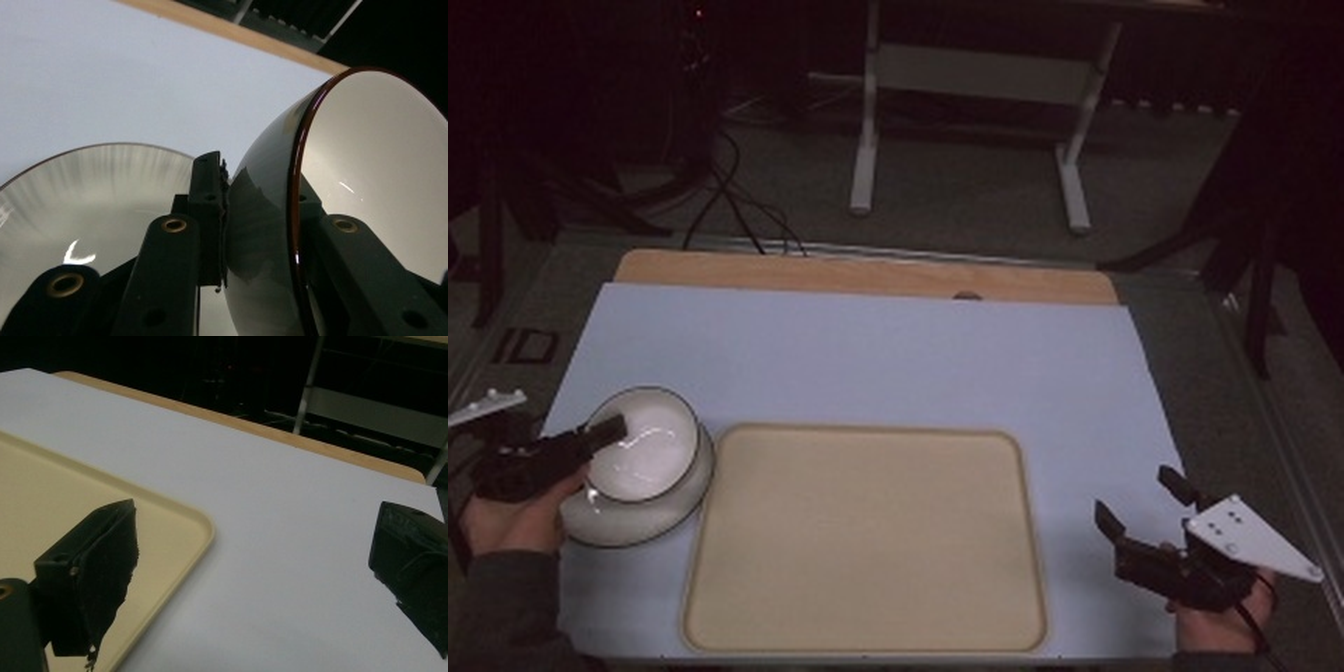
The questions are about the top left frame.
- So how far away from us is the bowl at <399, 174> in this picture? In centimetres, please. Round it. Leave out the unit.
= 17
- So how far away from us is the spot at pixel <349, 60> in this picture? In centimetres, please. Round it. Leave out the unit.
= 145
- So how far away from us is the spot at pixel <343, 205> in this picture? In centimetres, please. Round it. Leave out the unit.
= 18
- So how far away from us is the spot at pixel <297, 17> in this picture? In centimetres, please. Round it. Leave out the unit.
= 244
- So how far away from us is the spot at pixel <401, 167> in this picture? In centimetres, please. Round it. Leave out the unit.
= 17
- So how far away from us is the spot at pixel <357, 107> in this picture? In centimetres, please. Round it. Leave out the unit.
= 15
